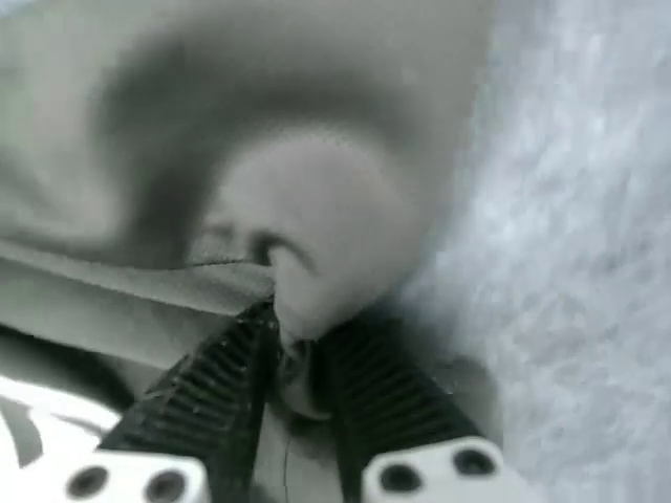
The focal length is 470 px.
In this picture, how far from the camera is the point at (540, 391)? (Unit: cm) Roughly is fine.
13 cm, roughly.

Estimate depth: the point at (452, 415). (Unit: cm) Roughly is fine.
It's 9 cm away.

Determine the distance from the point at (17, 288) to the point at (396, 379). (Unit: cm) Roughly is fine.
~10 cm

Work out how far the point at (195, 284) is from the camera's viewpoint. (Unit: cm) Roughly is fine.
Somewhere near 12 cm.

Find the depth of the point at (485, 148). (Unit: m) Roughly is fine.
About 0.09 m.

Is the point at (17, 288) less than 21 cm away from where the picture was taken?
yes

